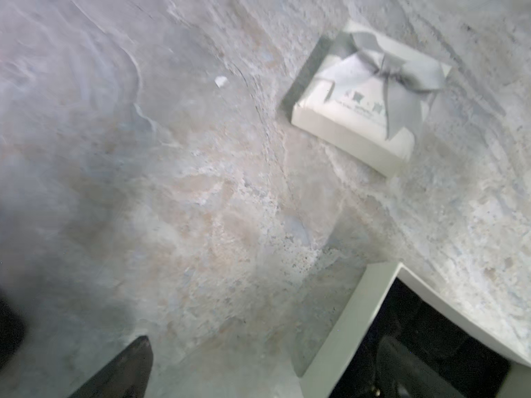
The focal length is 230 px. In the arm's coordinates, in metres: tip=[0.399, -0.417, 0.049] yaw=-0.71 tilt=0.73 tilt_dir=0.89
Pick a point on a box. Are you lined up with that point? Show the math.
Box: pixel (523, 386)
Where the gripper would land if lowered straight down: (266, 325)
Offset right in the picture ≈ 0.113 m
Offset up in the picture ≈ -0.019 m
Picture right, in the arm's axes = (cos(yaw), sin(yaw)) = (cos(-0.71), sin(-0.71)) = (0.758, -0.652)
Picture up, in the arm's axes = (-sin(yaw), cos(yaw)) = (0.652, 0.758)
Move = offset right · picture right + offset up · picture up = 0.113 · (0.758, -0.652) + (-0.019) · (0.652, 0.758) = (0.073, -0.088) m
Target = tip + move = (0.399, -0.417) + (0.073, -0.088) = (0.472, -0.505) m
Length of the move = √(0.073² + (-0.088)²) = 0.114 m
Lined up (within 0.02 m)? 0.114 ≥ 0.02, so no
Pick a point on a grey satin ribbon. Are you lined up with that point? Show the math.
Grey satin ribbon: pixel (412, 78)
Where the gripper would land if lowered straight down: (266, 325)
Offset right in the picture ≈ 0.087 m
Offset up in the picture ≈ 0.130 m
Picture right, in the arm's axes = (cos(yaw), sin(yaw)) = (cos(-0.71), sin(-0.71)) = (0.758, -0.652)
Picture up, in the arm's axes = (-sin(yaw), cos(yaw)) = (0.652, 0.758)
Move = offset right · picture right + offset up · picture up = 0.087 · (0.758, -0.652) + 0.130 · (0.652, 0.758) = (0.151, 0.042) m
Target = tip + move = (0.399, -0.417) + (0.151, 0.042) = (0.550, -0.375) m
Length of the move = √(0.151² + 0.042²) = 0.157 m
Lined up (within 0.02 m)? 0.157 ≥ 0.02, so no
